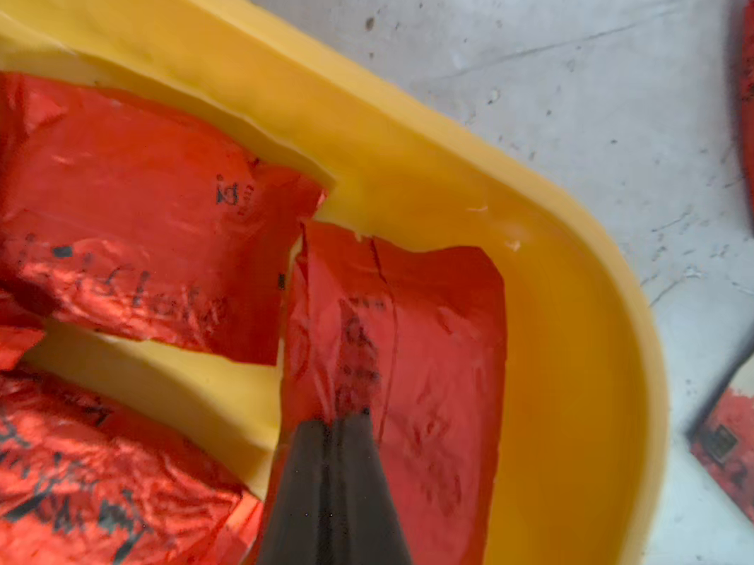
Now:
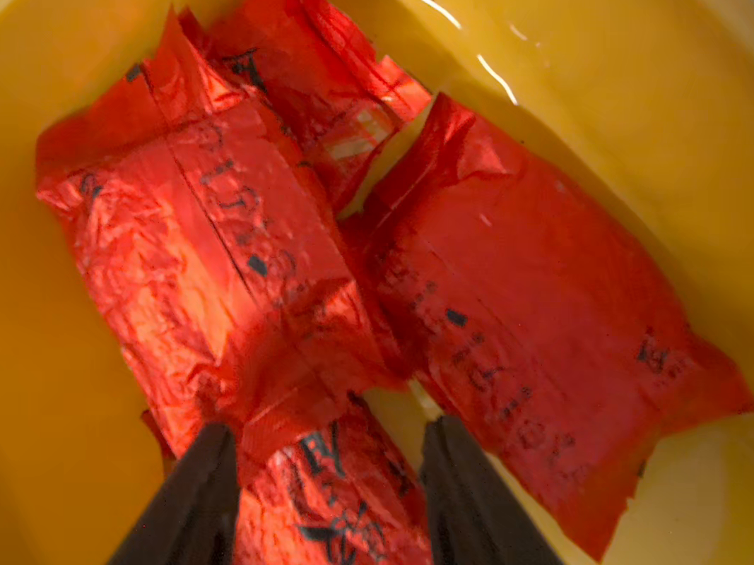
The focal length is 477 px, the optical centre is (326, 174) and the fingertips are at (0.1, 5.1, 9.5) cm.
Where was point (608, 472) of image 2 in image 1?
[243, 294]
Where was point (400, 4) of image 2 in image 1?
out of view
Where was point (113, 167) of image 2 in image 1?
out of view
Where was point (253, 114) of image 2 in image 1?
out of view
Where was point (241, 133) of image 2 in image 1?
out of view
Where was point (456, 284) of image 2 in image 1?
[53, 224]
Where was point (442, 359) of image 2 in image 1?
[68, 291]
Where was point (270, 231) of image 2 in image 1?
out of view
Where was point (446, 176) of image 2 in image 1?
[16, 138]
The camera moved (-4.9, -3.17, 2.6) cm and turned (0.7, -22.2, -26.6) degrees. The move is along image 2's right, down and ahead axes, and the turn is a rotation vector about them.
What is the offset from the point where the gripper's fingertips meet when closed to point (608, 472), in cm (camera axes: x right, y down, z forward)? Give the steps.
Match in image 1: (243, 294)
Lens distortion: small
With the camera's turn undone = (243, 294) rotated by (-0.7, 22.2, 26.6) degrees = (377, 291)
Parallax in x = 377 - 608 = -231 px
Pixels from centre = 377 - 326 = 51 px
Depth = (focal length × move right - pixels from centre × move ahead) / parallax = (477 × (-4.9) - 51 × 2.6) / (-231) = (-2337.3 - 132.6) / (-231) = -2469.9 / (-231) = 10.7 cm
Right of the camera ≈ 6.4 cm
Down from the camera ≈ 6.3 cm
From the fingertips = (right, down, depth) - fingertips = (6.4, 6.3, 10.7) - (0.1, 5.1, 9.5) = (6.3, 1.2, 1.2) cm
Between the fingers? no
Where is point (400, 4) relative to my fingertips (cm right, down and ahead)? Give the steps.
Match in image 1: out of view, so can't triangulate
Depth ≈ 13.9 cm
Right of the camera ≈ 2.1 cm
Down from the camera ≈ -4.6 cm
From the fingertips = (right, down, depth) - fingertips = (2.1, -4.6, 13.9) - (0.1, 5.1, 9.5) = (2.0, -9.7, 4.4) cm
Between the fingers? no
